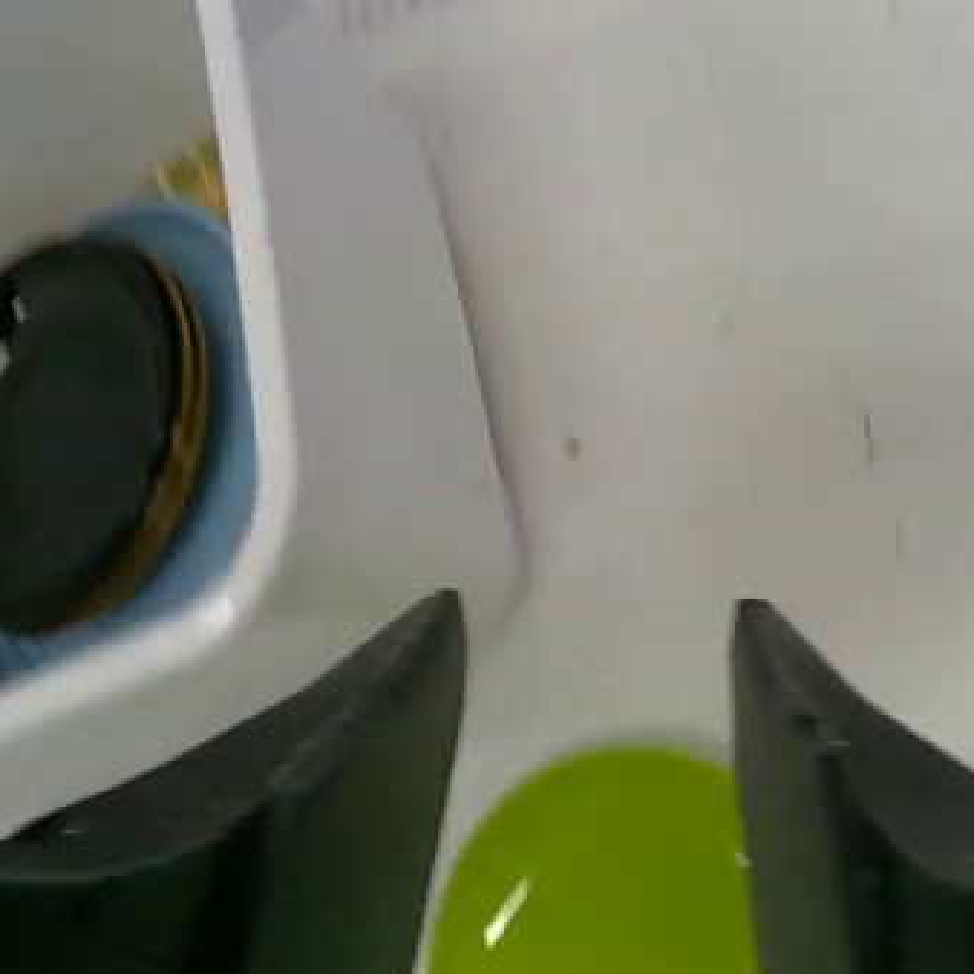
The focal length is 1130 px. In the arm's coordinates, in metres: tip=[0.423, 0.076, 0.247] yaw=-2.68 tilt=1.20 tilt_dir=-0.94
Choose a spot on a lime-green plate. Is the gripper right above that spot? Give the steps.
Lime-green plate: at (595, 966)
Where the gripper would land: (922, 743)
Error right in the image ≈ -0.110 m
Error up in the image ≈ -0.070 m
Image right, in the arm's axes = (cos(yaw), sin(yaw)) = (cos(-2.68), sin(-2.68)) = (-0.895, -0.445)
Image up, in the arm's axes = (-sin(yaw), cos(yaw)) = (0.445, -0.895)
Move = error right · image right + error up · image up = -0.110 · (-0.895, -0.445) + (-0.070) · (0.445, -0.895) = (0.067, 0.112) m
Goal = tip + move = (0.423, 0.076) + (0.067, 0.112) = (0.490, 0.188) m
Distance to move = √(0.067² + 0.112²) = 0.131 m
Lined up (within 0.02 m)? 0.131 ≥ 0.02, so no
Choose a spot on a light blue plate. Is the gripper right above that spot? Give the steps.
Light blue plate: at (171, 231)
Where the gripper would land: (922, 743)
Error right in the image ≈ -0.244 m
Error up in the image ≈ 0.184 m
Image right, in the arm's axes = (cos(yaw), sin(yaw)) = (cos(-2.68), sin(-2.68)) = (-0.895, -0.445)
Image up, in the arm's axes = (-sin(yaw), cos(yaw)) = (0.445, -0.895)
Move = error right · image right + error up · image up = -0.244 · (-0.895, -0.445) + 0.184 · (0.445, -0.895) = (0.300, -0.056) m
Goal = tip + move = (0.423, 0.076) + (0.300, -0.056) = (0.723, 0.020) m
Distance to move = √(0.300² + (-0.056)²) = 0.305 m
Lined up (within 0.02 m)? 0.305 ≥ 0.02, so no
